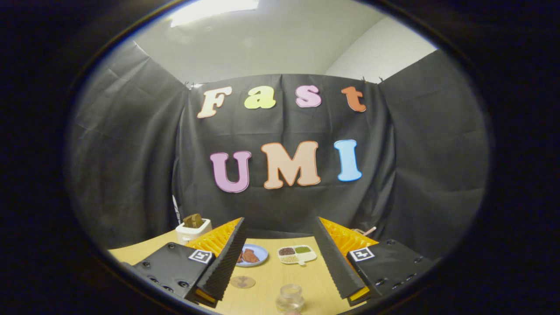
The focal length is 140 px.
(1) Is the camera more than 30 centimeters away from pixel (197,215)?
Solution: Yep
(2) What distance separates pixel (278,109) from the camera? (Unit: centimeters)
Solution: Around 93.5 centimeters
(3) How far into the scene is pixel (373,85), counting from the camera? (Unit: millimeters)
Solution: Around 924 millimeters
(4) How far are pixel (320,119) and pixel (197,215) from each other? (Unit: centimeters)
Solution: Around 98.6 centimeters
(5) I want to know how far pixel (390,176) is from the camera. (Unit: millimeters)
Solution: Around 823 millimeters
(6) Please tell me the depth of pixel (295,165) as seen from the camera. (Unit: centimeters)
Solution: Around 87.0 centimeters
